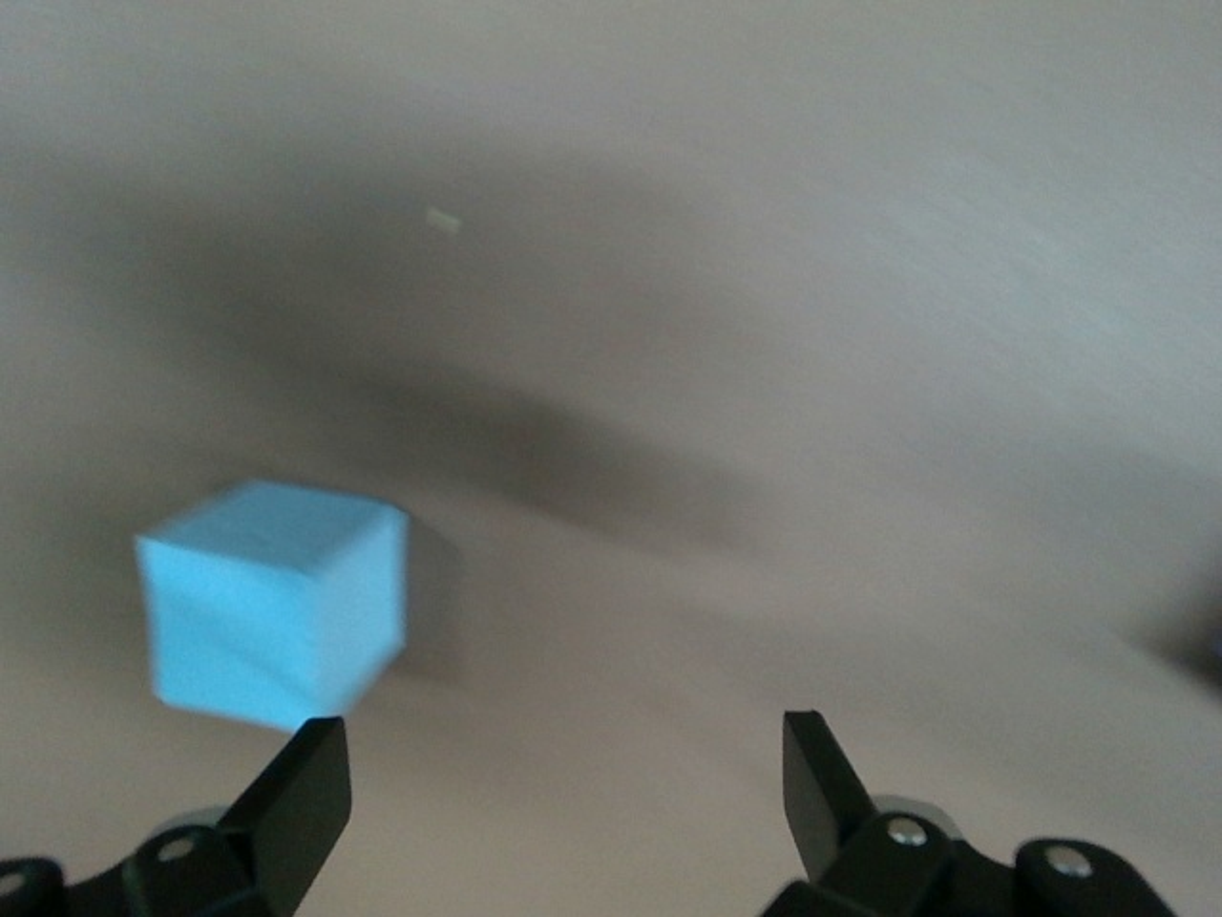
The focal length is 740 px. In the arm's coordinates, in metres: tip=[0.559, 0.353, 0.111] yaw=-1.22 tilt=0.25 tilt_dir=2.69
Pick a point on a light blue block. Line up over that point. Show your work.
Light blue block: pixel (277, 581)
Going straight down, the gripper lands at: (642, 526)
Offset right in the image ≈ -0.099 m
Offset up in the image ≈ 0.009 m (as if seen from straight overhead; perspective puts the point's pixel below the landing spot)
Image right, in the arm's axes = (cos(yaw), sin(yaw)) = (cos(-1.22), sin(-1.22)) = (0.344, -0.939)
Image up, in the arm's axes = (-sin(yaw), cos(yaw)) = (0.939, 0.344)
Move = offset right · image right + offset up · image up = -0.099 · (0.344, -0.939) + 0.009 · (0.939, 0.344) = (-0.026, 0.096) m
New position = tip + move = (0.559, 0.353) + (-0.026, 0.096) = (0.533, 0.449) m
Length of the move = √((-0.026)² + 0.096²) = 0.099 m
Lined up to begin with (within 0.02 m)? 0.099 ≥ 0.02, so no
